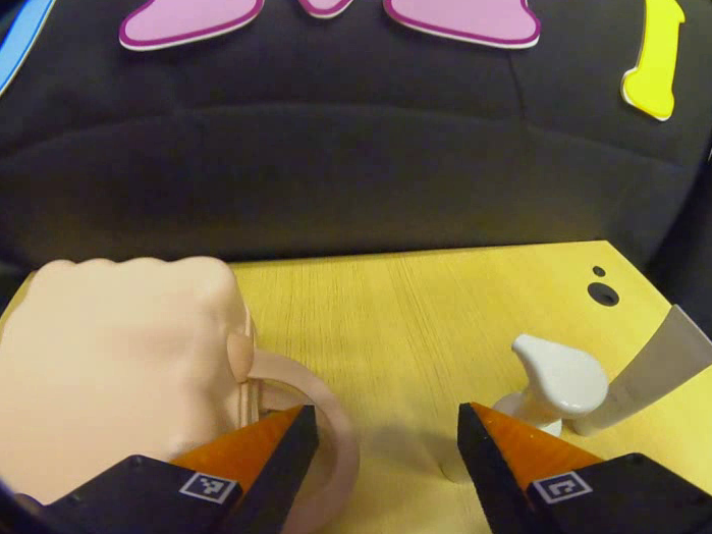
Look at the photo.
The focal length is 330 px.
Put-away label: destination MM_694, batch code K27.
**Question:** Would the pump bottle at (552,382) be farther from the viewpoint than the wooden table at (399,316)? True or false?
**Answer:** False

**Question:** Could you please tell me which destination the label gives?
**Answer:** MM_694

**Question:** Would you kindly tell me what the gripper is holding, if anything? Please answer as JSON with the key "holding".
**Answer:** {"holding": null}

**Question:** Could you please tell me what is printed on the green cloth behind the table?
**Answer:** The cloth behind the table is black, not green, and has colourful cut-out shapes on it.

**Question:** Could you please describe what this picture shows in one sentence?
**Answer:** A gripper with black and orange fingers is over a light wooden table with a pale pink object with a curved handle and a white pump-topped item on it, in front of a black cloth backdrop with colourful cut-out shapes.

